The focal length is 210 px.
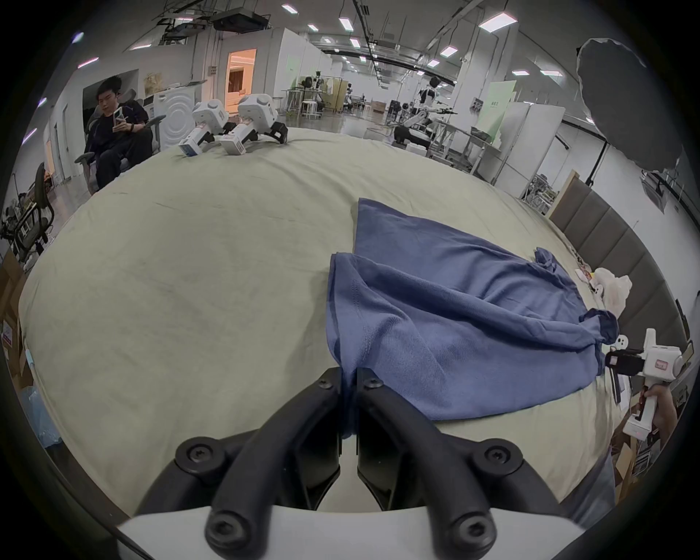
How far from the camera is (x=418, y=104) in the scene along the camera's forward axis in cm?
271.7

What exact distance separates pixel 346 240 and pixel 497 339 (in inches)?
8.86

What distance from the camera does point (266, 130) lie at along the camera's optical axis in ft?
1.615

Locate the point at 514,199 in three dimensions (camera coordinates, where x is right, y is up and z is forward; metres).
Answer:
(0.862, 0.426, 0.811)

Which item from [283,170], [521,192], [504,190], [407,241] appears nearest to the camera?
[407,241]

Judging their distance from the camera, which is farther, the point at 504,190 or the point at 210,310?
the point at 504,190

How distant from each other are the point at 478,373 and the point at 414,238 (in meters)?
0.208

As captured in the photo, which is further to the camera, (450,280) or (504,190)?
(504,190)

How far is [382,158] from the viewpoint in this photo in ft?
1.998

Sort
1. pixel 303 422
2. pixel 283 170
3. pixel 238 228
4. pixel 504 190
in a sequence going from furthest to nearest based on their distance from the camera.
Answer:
pixel 504 190 → pixel 283 170 → pixel 238 228 → pixel 303 422

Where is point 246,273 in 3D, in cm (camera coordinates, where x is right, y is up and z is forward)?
(-10.8, 0.7, 19.9)

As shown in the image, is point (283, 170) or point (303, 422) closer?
point (303, 422)

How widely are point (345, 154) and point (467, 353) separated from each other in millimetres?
611

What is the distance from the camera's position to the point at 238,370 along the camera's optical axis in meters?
0.137

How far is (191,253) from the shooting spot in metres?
0.199

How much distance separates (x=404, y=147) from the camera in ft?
10.056

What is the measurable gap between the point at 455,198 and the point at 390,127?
4588 millimetres

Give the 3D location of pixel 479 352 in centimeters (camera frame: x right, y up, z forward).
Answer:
(13.4, -7.5, 18.0)

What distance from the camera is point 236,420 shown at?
0.112 metres

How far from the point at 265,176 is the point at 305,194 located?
0.376ft

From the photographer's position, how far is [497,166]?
2598 mm

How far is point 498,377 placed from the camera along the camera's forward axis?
0.165m

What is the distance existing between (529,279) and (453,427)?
1.044 feet
